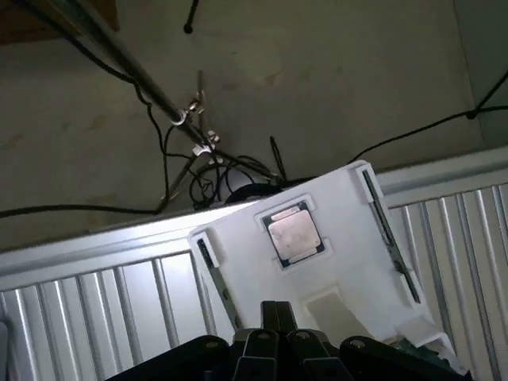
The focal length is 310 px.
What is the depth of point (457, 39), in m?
1.232
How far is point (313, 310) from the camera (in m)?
0.284
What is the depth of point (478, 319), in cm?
32.3
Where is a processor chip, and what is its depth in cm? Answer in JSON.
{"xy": [295, 237], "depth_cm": 29.8}
